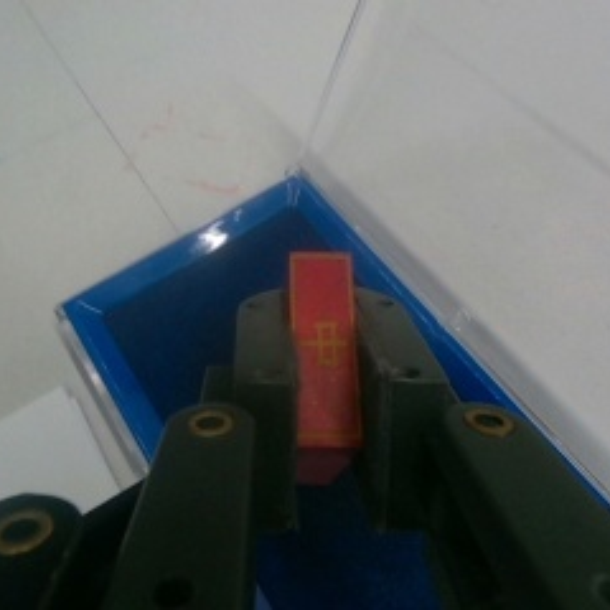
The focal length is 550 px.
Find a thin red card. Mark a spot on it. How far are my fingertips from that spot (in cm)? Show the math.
Where the fingertips would meet: pixel (309, 336), depth ≈ 11.2 cm
Thin red card: pixel (321, 349), depth ≈ 9.2 cm
Forward = object depth - fingertip depth = 9.2 - 11.2 = -2.0 cm
Right of the fingertips ≈ 0.0 cm
Down from the fingertips ≈ 0.1 cm
Total distance = sqrt(forward^2 + right^2 + down^2) = sqrt((-2.0)^2 + 0.0^2 + 0.1^2) = 2.0 cm
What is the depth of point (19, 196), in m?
0.198
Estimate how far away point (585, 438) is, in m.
0.148
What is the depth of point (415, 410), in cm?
7.6
